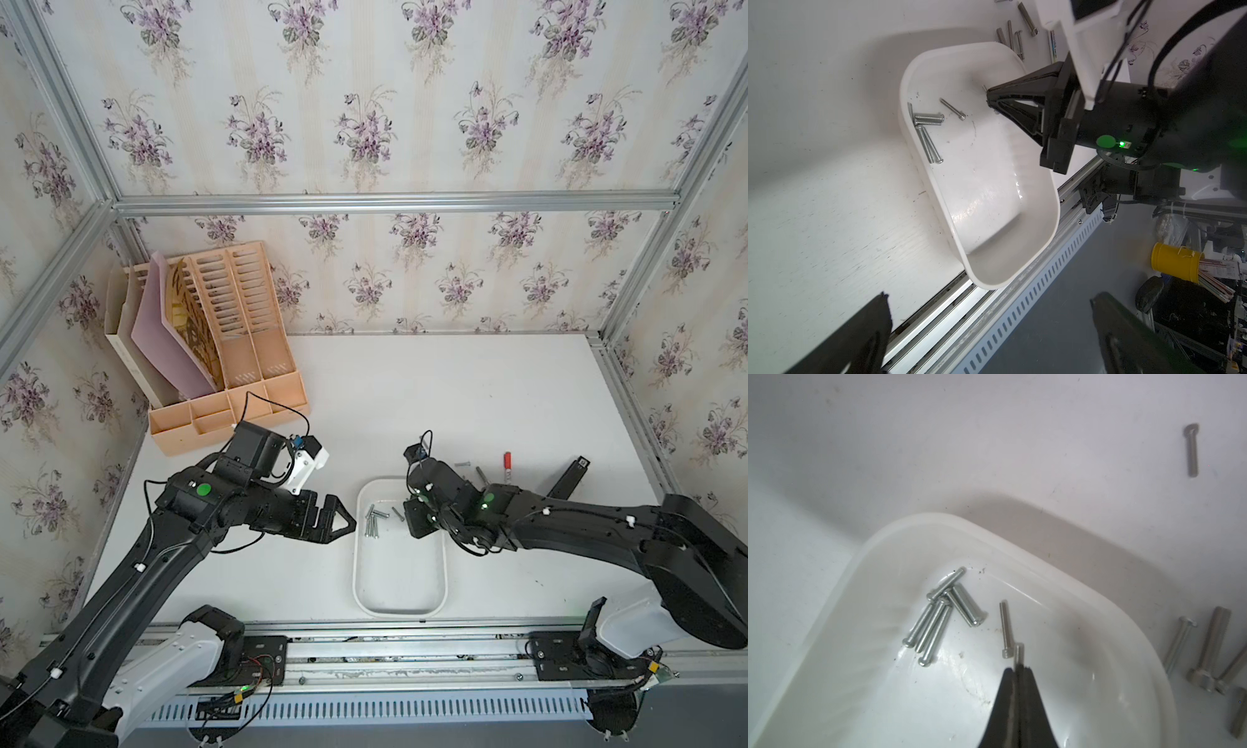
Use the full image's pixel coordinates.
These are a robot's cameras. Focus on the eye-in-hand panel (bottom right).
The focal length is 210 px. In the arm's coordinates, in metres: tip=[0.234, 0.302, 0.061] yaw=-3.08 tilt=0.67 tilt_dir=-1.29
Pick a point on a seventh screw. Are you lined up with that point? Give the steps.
Seventh screw: pixel (1018, 652)
Where the gripper would land if lowered vertically: (1012, 680)
Error right in the image ≈ -0.004 m
Error up in the image ≈ 0.001 m
Image right, in the arm's axes = (cos(yaw), sin(yaw)) = (cos(-3.08), sin(-3.08)) = (-0.998, -0.062)
Image up, in the arm's axes = (-sin(yaw), cos(yaw)) = (0.062, -0.998)
Move = error right * image right + error up * image up = -0.004 * (-0.998, -0.062) + 0.001 * (0.062, -0.998) = (0.004, -0.001) m
Target = tip + move = (0.234, 0.302) + (0.004, -0.001) = (0.238, 0.301) m
Length of the move = sqrt(0.004^2 + (-0.001)^2) = 0.004 m
Lined up (within 0.02 m)? 0.004 < 0.02, so yes
